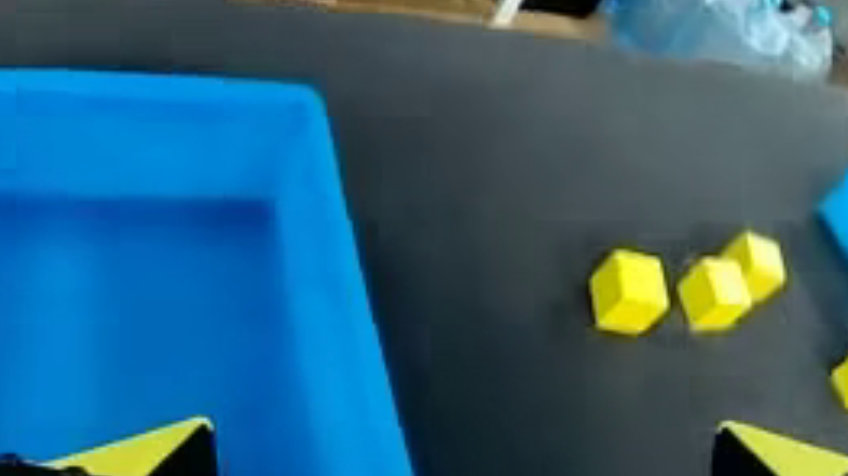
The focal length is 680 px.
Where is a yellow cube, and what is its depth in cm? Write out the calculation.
Position in the image: (629, 289)
Opposite edges: (629, 250), (629, 331)
Size in the image = 331 − 250 = 81 px
Actual size ≈ 4.4 cm
Depth = focal length × actual size ÷ size in the image = 680 × 4.4 ÷ 81 = 36.9 cm
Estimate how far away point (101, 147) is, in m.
0.27
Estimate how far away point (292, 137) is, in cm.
29.6
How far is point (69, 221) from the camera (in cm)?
27.3
